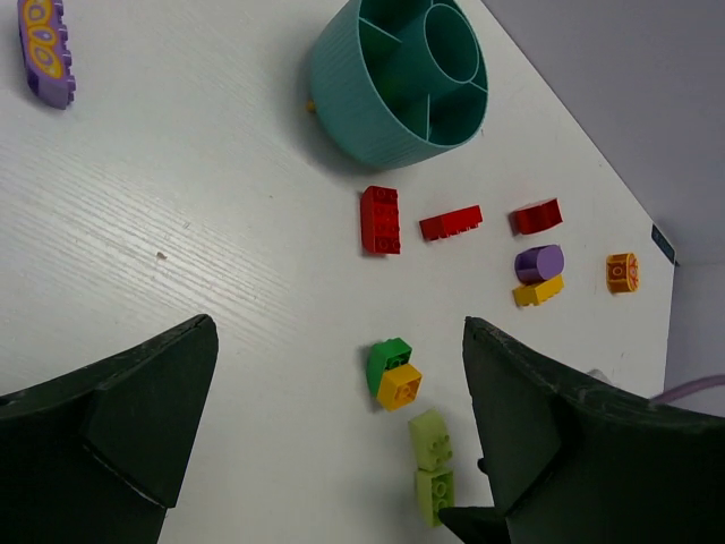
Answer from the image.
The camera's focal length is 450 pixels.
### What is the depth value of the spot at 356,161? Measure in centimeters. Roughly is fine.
43

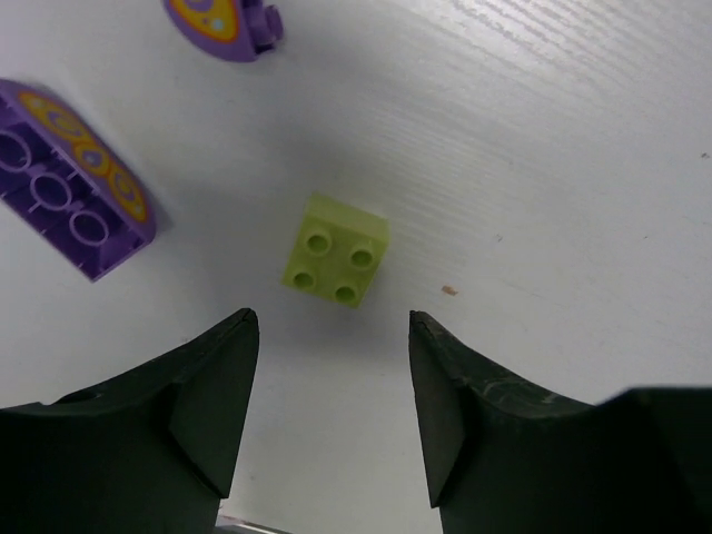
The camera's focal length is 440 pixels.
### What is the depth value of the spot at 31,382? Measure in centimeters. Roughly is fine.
22

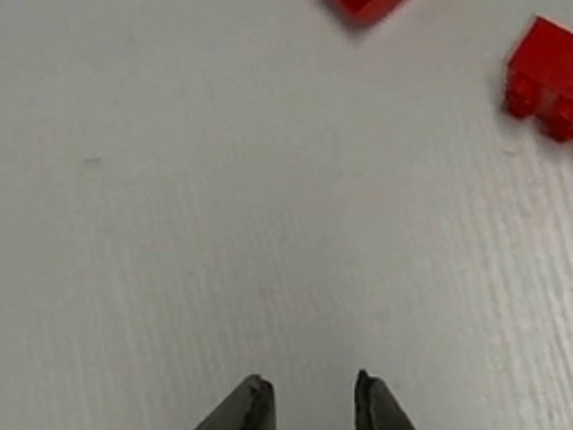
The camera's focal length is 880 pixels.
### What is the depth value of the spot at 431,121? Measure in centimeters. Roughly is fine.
31

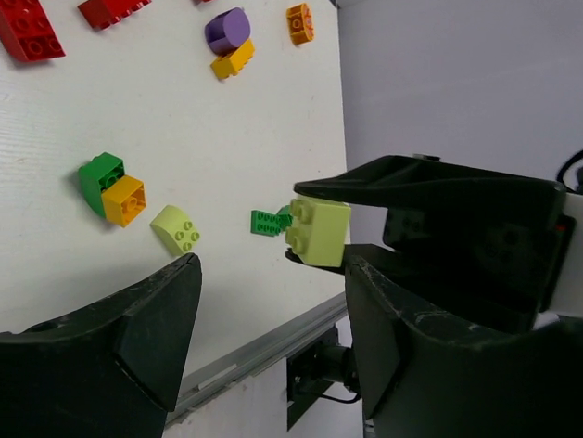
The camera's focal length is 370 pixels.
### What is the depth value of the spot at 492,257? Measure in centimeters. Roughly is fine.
19

